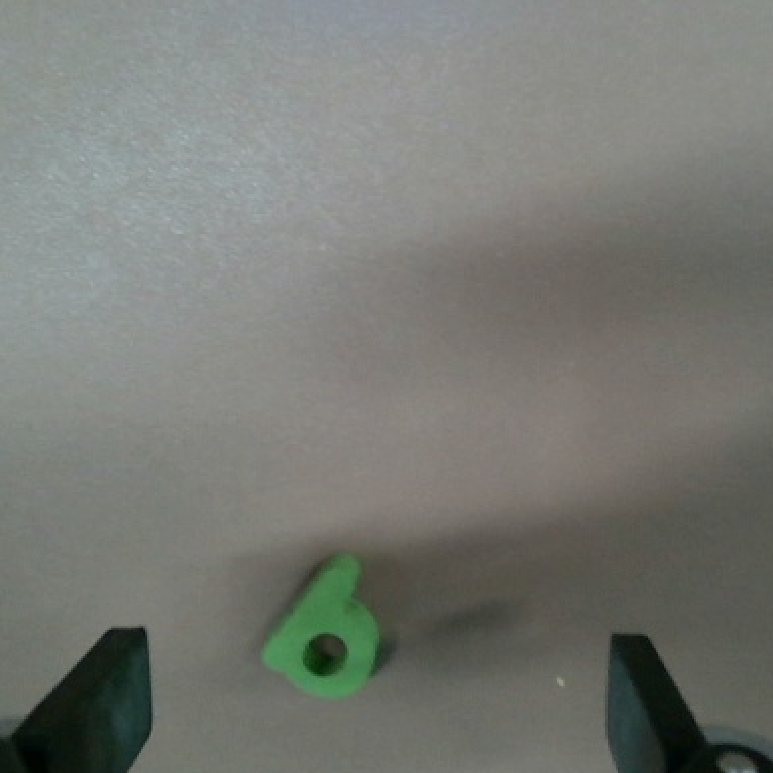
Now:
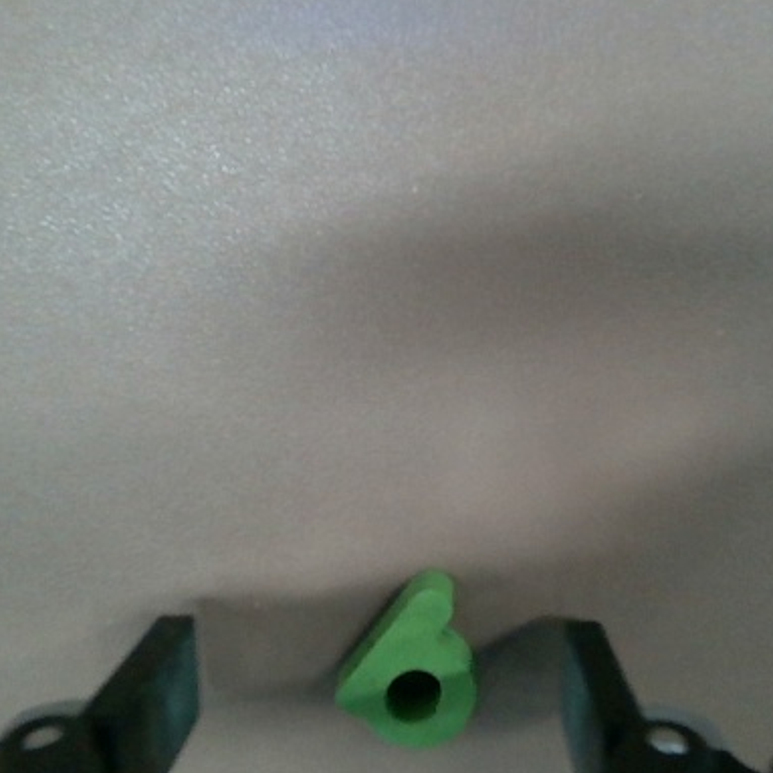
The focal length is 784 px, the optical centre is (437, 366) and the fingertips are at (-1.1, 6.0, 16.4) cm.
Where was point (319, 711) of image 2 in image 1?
[251, 666]
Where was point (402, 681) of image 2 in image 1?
[316, 642]
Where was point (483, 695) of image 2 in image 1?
[387, 656]
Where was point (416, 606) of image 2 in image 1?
[326, 581]
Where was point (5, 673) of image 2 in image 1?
[1, 631]
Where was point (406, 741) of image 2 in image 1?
[322, 692]
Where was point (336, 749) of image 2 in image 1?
[263, 699]
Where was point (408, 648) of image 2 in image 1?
[320, 615]
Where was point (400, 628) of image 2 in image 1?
[313, 599]
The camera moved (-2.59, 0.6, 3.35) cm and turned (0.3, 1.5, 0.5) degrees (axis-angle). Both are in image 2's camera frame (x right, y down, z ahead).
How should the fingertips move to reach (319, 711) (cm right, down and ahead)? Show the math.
Match in image 1: (251, 666)
Lens distortion: small
With the camera's turn undone = (251, 666) rotated by (-0.3, -1.5, -0.5) degrees = (231, 674)
Shift in x = 231 - 319 = -88 px
Pixels from centre = 231 - 437 = -206 px
Depth = (focal length · move right - pixels from centre · move ahead) / shift = (784 · (-2.59) - (-206) · 3.35) / (-88) = (-2030.56 - (-690.1)) / (-88) = -1340.46 / (-88) = 15.2 cm
Right of the camera = (x - centre x) · depth / focal length = (319 - 437) · 15.2 / 784 = -2.3 cm
Down from the camera = (y - centre y) · depth / focal length = (711 - 366) · 15.2 / 784 = 6.7 cm
Offset = (right, down, depth) - fingertips = (-2.3, 6.7, 15.2) - (-1.1, 6.0, 16.4) = (-1.2, 0.7, -1.2) cm
Between the fingers? yes
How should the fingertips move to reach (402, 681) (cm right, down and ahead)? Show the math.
Match in image 1: (316, 642)
Lens distortion: small
With the camera's turn undone = (316, 642) rotated by (-0.3, -1.5, -0.5) degrees = (297, 649)
Shift in x = 297 - 402 = -105 px
Pixels from centre = 297 - 437 = -140 px
Depth = (focal length · move right - pixels from centre · move ahead) / shift = (784 · (-2.59) - (-140) · 3.35) / (-105) = (-2030.56 - (-469)) / (-105) = -1561.56 / (-105) = 14.9 cm
Right of the camera = (x - centre x) · depth / focal length = (402 - 437) · 14.9 / 784 = -0.7 cm
Down from the camera = (y - centre y) · depth / focal length = (681 - 366) · 14.9 / 784 = 6.0 cm
Offset = (right, down, depth) - fingertips = (-0.7, 6.0, 14.9) - (-1.1, 6.0, 16.4) = (0.4, 0.0, -1.5) cm
Between the fingers? yes
